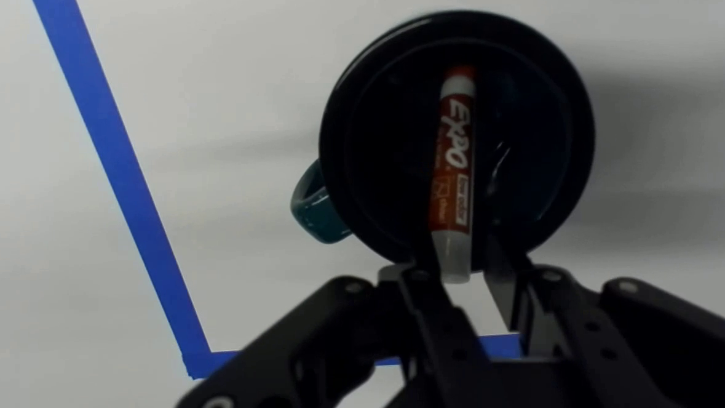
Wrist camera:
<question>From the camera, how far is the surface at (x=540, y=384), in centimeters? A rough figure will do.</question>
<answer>9 centimeters.</answer>
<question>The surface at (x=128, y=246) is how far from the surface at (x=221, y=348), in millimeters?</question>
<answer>About 104 millimeters apart.</answer>
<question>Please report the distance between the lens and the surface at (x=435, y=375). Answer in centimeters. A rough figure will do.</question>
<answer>Estimated at 8 centimeters.</answer>
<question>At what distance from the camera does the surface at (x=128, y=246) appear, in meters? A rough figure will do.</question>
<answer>The camera is 0.31 meters from the surface at (x=128, y=246).</answer>
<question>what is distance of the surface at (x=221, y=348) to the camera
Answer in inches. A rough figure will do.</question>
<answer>It's roughly 14 inches from the lens.</answer>
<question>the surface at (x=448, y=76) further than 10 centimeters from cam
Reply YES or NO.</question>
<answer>YES.</answer>
